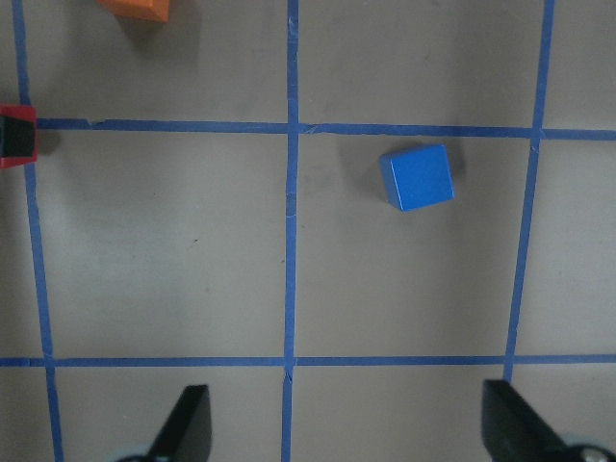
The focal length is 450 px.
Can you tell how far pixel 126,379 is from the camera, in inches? Close to 18.3 in.
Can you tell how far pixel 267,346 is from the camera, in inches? Close to 18.3 in.
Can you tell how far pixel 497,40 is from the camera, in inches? Close to 16.4 in.
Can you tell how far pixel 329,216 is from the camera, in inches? Close to 17.4 in.
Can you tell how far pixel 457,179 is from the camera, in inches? Close to 17.3 in.
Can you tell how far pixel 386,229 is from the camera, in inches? Close to 17.6 in.
